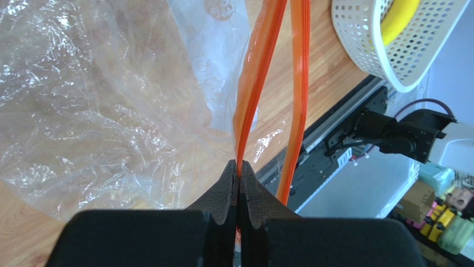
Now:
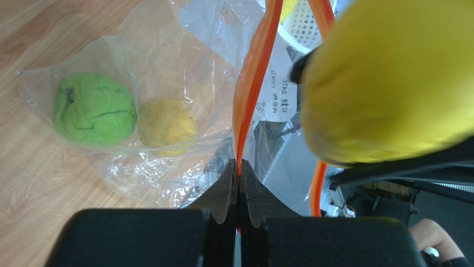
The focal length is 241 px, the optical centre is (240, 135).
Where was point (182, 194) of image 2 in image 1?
hidden
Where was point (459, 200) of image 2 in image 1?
out of view
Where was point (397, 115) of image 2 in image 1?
moved
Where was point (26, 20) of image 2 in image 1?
out of view
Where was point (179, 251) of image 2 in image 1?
on the gripper
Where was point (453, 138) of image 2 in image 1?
moved
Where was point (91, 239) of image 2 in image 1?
on the gripper
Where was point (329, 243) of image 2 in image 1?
on the gripper
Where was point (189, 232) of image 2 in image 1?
on the gripper
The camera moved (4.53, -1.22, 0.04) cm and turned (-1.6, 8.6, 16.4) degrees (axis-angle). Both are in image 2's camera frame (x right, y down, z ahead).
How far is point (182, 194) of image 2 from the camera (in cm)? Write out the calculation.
In image 1: hidden, so can't triangulate
Depth ≈ 36.5 cm
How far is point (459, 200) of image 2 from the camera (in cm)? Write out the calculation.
In image 1: out of view, so can't triangulate
Depth ≈ 326.1 cm
